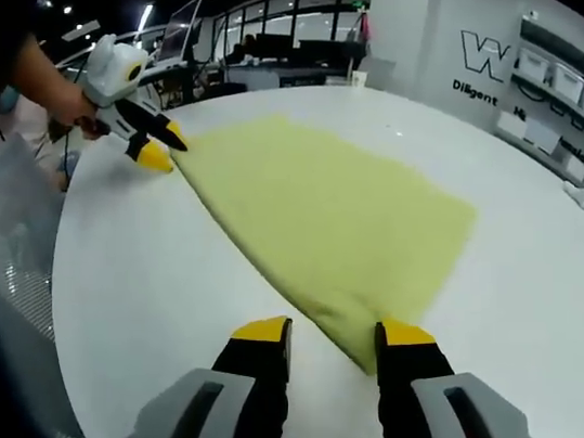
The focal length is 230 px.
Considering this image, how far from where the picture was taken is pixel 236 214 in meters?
0.20

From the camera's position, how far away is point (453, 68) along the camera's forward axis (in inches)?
61.99

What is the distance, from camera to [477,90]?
1.49 meters

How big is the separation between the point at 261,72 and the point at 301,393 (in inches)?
98.76

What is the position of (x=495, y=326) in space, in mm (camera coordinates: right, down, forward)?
(144, 82, 103)

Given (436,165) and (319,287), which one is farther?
(436,165)

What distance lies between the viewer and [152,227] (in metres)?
0.18

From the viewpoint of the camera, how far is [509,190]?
0.866 feet

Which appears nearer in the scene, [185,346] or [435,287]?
[185,346]

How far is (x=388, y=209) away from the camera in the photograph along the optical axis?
20.2 centimetres

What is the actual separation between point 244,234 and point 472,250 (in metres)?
0.20

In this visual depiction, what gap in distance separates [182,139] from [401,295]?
321mm

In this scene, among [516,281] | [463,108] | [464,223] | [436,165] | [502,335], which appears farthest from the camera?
[463,108]

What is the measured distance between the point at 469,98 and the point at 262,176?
8.479 ft

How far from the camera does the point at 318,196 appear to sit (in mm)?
215

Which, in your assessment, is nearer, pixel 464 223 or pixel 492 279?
pixel 492 279

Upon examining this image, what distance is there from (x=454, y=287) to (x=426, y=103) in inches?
105.49

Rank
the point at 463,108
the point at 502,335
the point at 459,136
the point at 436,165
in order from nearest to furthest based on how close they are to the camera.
the point at 502,335 < the point at 436,165 < the point at 459,136 < the point at 463,108

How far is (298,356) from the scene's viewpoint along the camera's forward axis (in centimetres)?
10.8

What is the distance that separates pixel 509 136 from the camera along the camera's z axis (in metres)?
1.11

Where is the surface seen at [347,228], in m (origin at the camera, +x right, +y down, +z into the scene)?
(0.045, 0.008, 0.183)

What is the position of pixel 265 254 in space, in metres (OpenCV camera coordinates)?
(-0.019, 0.025, 0.163)

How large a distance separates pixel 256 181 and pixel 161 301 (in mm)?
149
